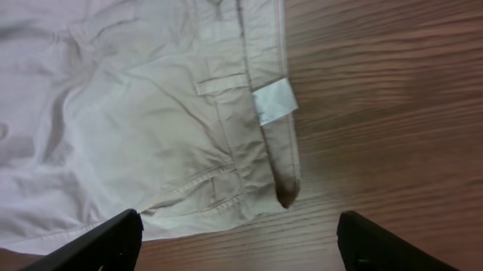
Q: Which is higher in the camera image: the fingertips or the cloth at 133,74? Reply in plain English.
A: In the camera image, the cloth at 133,74 appears higher than the fingertips.
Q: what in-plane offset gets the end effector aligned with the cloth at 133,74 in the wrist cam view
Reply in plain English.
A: You point straight at the cloth at 133,74 after moving 0.122 metres to the left and 0.019 metres up.
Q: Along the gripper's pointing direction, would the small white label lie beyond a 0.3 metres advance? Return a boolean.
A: false
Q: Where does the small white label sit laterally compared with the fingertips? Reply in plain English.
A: Measured left/right from the fingertips, the small white label sits 0.038 metres to the right.
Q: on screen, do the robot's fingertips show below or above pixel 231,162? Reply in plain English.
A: The robot's fingertips appear below pixel 231,162 in the photo.
